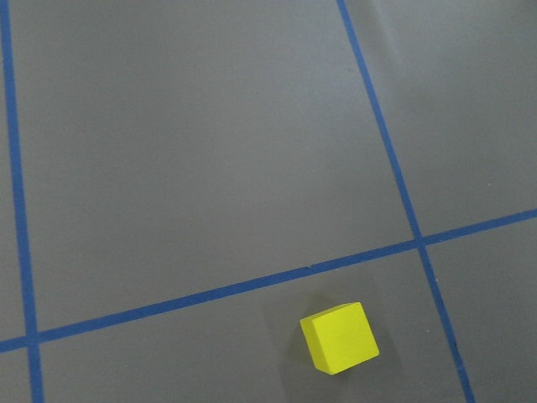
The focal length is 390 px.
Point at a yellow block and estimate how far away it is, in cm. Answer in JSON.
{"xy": [338, 333], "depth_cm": 35.3}
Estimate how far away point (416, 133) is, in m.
0.48
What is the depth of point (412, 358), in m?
0.41
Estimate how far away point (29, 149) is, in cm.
39.5
